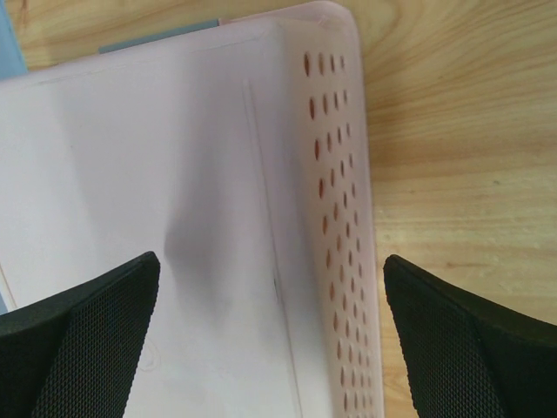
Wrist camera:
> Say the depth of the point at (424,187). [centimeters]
19.0 centimeters.
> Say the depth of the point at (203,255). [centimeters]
14.5 centimeters.
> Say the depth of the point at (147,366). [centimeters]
18.2 centimeters.
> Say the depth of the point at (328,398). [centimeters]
15.5 centimeters.
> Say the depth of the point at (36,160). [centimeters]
16.2 centimeters.
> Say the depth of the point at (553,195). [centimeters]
17.1 centimeters.
